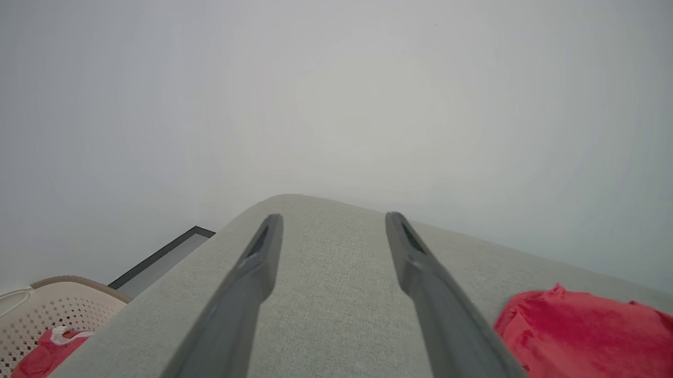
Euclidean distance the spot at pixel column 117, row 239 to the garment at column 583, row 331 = 89 centimetres
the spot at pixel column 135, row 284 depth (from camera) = 70 centimetres
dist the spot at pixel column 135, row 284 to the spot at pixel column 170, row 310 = 61 centimetres
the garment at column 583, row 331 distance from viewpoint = 24 centimetres
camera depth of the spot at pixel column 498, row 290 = 32 centimetres
